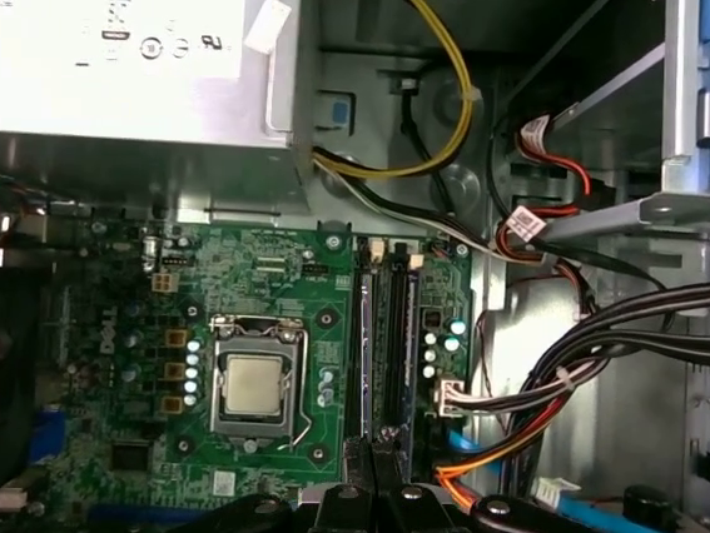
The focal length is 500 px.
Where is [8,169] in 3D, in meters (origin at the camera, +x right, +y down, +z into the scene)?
(-0.137, -0.038, 0.190)

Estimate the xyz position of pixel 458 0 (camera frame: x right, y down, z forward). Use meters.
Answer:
(0.048, -0.123, 0.228)

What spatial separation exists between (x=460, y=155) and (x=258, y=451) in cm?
20.6

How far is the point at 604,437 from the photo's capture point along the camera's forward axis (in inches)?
11.92

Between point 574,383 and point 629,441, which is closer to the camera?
point 574,383

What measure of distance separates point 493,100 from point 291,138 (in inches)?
7.61

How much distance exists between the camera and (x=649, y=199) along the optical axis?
5.77 inches

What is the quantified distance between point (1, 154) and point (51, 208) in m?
0.12

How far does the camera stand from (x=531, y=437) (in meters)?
0.23

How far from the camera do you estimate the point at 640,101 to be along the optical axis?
0.19 m

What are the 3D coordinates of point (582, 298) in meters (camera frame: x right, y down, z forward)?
(0.113, 0.016, 0.248)

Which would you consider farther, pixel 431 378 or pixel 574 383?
pixel 431 378

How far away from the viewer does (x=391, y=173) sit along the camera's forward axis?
0.25 metres

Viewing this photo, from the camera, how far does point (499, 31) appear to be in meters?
0.26

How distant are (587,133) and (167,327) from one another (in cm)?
23.6

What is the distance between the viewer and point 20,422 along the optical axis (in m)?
0.21

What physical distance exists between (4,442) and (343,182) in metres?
0.20

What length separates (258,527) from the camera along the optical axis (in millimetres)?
101

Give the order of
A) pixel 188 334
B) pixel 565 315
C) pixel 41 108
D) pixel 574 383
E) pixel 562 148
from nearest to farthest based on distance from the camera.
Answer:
pixel 41 108
pixel 574 383
pixel 562 148
pixel 188 334
pixel 565 315

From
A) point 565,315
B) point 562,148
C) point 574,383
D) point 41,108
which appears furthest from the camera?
point 565,315

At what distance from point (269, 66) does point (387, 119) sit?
6.50 inches

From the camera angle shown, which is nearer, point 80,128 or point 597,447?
point 80,128

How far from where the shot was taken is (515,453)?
232mm
